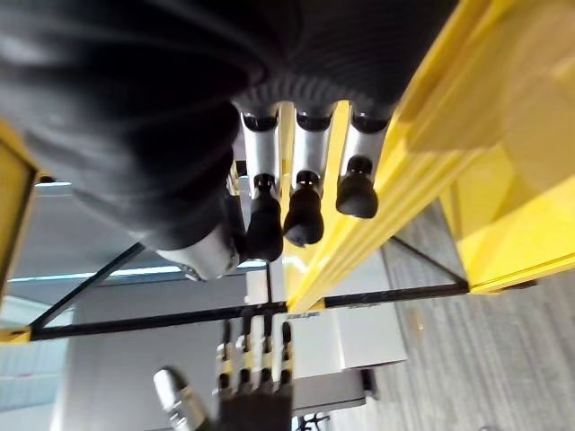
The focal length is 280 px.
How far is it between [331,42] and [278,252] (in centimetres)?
7.0

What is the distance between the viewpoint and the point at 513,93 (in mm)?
120

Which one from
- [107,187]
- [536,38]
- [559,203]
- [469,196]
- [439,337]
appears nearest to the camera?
[107,187]

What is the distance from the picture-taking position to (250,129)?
3.99 inches

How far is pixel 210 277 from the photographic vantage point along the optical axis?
0.121 metres

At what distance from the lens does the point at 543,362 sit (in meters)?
0.753

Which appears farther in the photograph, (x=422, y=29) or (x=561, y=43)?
(x=561, y=43)

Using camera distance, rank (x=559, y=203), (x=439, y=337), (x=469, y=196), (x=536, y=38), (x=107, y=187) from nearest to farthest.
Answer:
(x=107, y=187) → (x=536, y=38) → (x=559, y=203) → (x=469, y=196) → (x=439, y=337)

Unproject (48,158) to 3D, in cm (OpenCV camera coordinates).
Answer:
(-4.9, -1.5, 6.2)

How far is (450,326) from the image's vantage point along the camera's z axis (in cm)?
111.3

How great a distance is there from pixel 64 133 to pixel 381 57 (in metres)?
0.078

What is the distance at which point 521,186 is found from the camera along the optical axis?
1.860ft

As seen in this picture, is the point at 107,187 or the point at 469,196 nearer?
the point at 107,187

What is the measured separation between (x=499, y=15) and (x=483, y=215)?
70.9 cm

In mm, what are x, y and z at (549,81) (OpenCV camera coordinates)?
(123, -66, 124)

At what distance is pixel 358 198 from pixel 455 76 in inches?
2.42

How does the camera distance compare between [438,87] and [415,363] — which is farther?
[415,363]

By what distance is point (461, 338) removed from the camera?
1060mm

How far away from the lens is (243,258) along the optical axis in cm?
12.6

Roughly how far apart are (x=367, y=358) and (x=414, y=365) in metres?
0.213

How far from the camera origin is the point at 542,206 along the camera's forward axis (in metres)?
0.524

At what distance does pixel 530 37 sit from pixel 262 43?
0.104 m

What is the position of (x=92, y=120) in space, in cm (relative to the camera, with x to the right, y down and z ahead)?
(-3.3, -2.0, 5.2)
